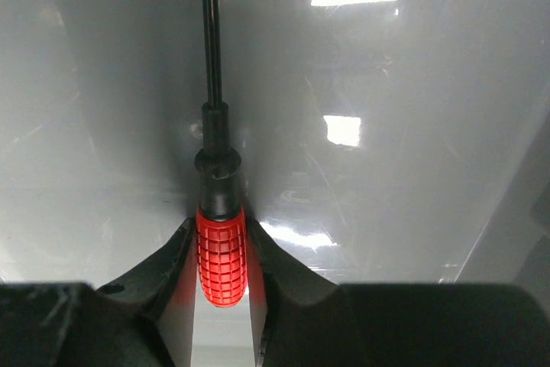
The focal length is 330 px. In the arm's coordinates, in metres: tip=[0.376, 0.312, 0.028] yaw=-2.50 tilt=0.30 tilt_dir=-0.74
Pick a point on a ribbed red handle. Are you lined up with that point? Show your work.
Ribbed red handle: pixel (221, 260)
Where the gripper would land: (225, 224)
Gap right in the image ≈ 0.000 m
Gap up in the image ≈ -0.005 m
Image right, in the arm's axes = (cos(yaw), sin(yaw)) = (cos(-2.50), sin(-2.50)) = (-0.801, -0.598)
Image up, in the arm's axes = (-sin(yaw), cos(yaw)) = (0.598, -0.801)
Move = gap right × image right + gap up × image up = 0.000 × (-0.801, -0.598) + (-0.005) × (0.598, -0.801) = (-0.003, 0.004) m
Goal = tip + move = (0.376, 0.312) + (-0.003, 0.004) = (0.373, 0.316) m
Length of the move = √((-0.003)² + 0.004²) = 0.005 m
Lined up (within 0.02 m)? 0.005 < 0.02, so yes
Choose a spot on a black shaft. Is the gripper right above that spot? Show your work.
Black shaft: pixel (211, 53)
Where the gripper would land: (225, 224)
Gap right in the image ≈ -0.002 m
Gap up in the image ≈ 0.075 m
Image right, in the arm's axes = (cos(yaw), sin(yaw)) = (cos(-2.50), sin(-2.50)) = (-0.801, -0.598)
Image up, in the arm's axes = (-sin(yaw), cos(yaw)) = (0.598, -0.801)
Move = gap right × image right + gap up × image up = -0.002 × (-0.801, -0.598) + 0.075 × (0.598, -0.801) = (0.046, -0.059) m
Goal = tip + move = (0.376, 0.312) + (0.046, -0.059) = (0.422, 0.253) m
Length of the move = √(0.046² + (-0.059)²) = 0.075 m
Lined up (within 0.02 m)? 0.075 ≥ 0.02, so no
